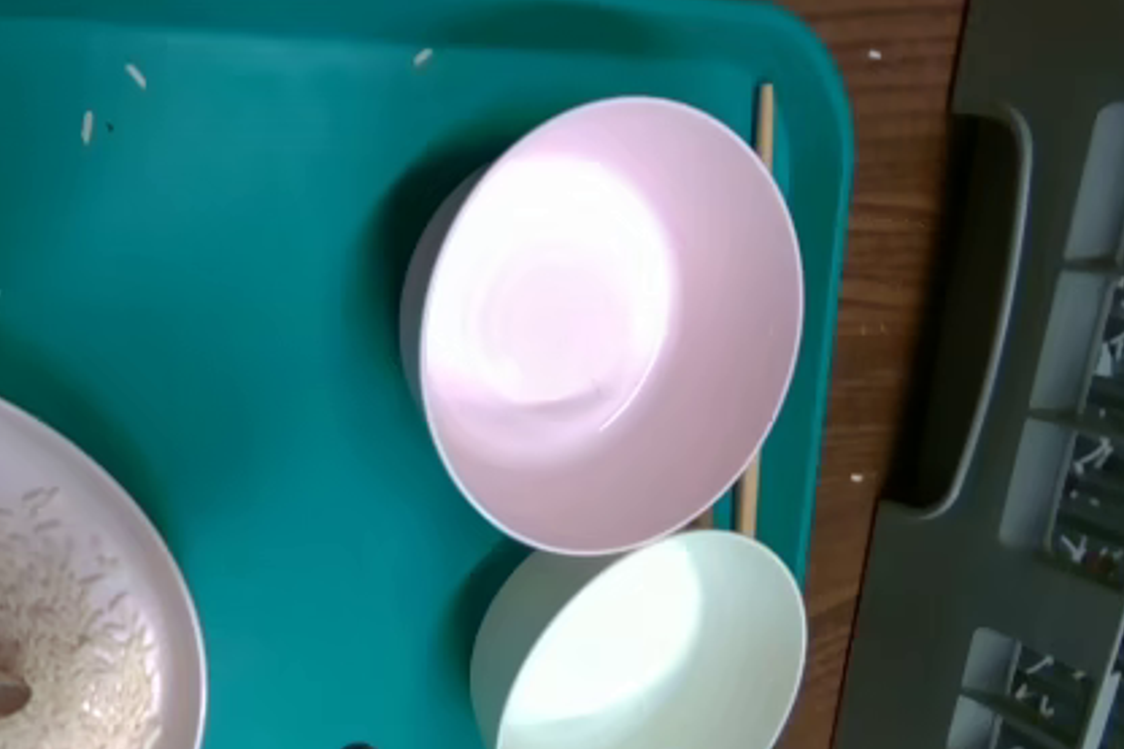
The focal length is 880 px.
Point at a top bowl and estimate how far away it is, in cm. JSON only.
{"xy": [601, 312], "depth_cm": 27.5}
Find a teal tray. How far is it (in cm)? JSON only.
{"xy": [144, 277], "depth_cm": 21.7}
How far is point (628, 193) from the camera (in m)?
0.260
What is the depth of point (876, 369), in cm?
35.1
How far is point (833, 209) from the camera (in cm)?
29.6
